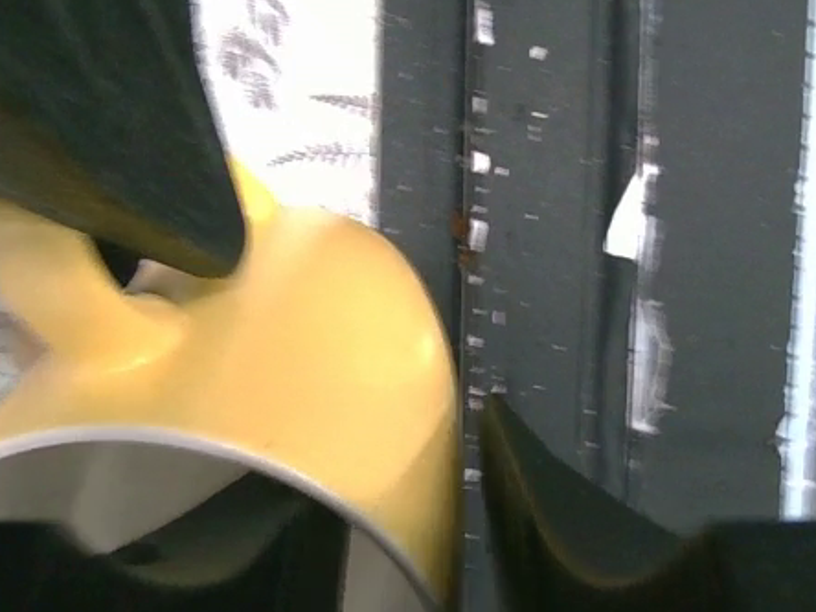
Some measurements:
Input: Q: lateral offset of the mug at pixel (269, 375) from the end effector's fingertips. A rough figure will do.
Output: About 2 centimeters to the left.
